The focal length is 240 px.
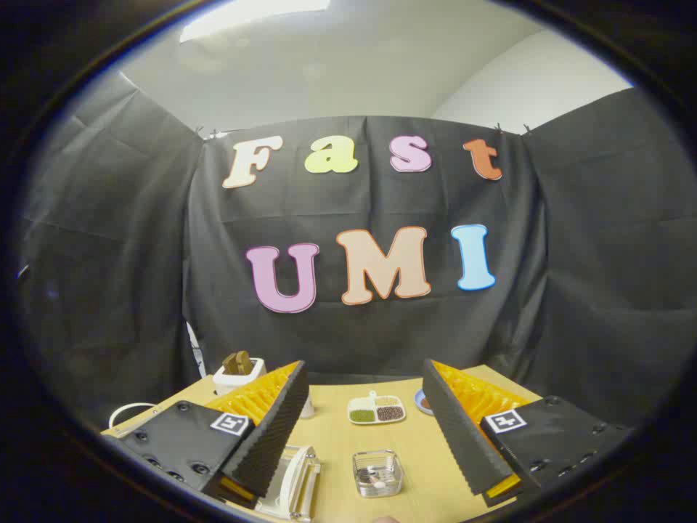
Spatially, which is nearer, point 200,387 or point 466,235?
point 200,387

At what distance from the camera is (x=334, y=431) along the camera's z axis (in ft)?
1.525

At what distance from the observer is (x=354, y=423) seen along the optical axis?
495 millimetres

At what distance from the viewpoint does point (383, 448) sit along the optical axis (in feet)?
1.226

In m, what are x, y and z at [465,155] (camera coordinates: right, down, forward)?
(0.587, -0.647, 1.014)

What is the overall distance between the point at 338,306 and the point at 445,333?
17.64 inches

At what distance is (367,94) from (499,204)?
2121 millimetres

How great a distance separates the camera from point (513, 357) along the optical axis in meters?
0.786

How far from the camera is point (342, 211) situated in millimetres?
992

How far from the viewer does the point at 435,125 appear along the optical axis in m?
1.060

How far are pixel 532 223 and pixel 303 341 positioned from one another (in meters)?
1.246

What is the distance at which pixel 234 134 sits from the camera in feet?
3.804

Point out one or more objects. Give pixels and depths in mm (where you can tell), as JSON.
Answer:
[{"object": "small clear basket", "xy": [377, 474]}, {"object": "small blue dish", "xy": [423, 402]}, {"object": "white square pot", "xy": [233, 382], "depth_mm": 488}, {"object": "dish rack", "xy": [298, 482]}, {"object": "black cloth wall", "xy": [599, 276]}, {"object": "white divided tray", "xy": [377, 410], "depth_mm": 543}]

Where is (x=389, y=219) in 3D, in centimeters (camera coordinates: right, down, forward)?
(17.0, -20.2, 97.5)

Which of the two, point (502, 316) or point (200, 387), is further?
point (502, 316)

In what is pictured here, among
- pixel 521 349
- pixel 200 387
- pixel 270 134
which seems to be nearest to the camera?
pixel 200 387

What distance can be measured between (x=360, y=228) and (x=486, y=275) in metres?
0.586

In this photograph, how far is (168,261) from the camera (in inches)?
37.41
